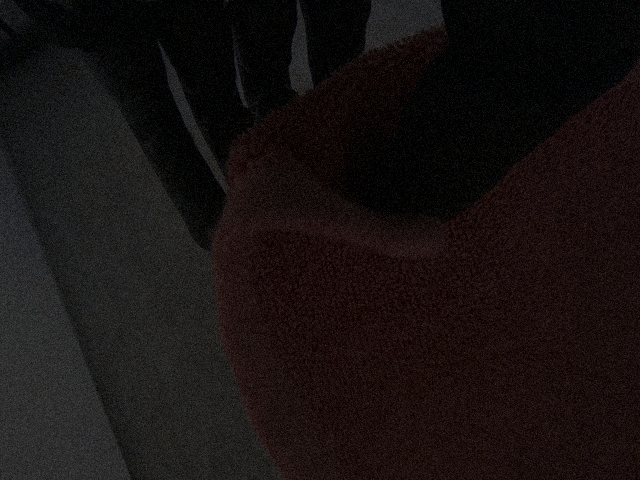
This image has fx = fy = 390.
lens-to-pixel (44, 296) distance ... 71cm
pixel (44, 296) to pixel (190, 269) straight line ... 27cm
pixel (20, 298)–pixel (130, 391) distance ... 25cm
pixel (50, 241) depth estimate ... 82cm
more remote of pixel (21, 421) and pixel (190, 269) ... pixel (190, 269)
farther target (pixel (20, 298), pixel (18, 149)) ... pixel (18, 149)
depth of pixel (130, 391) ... 64cm
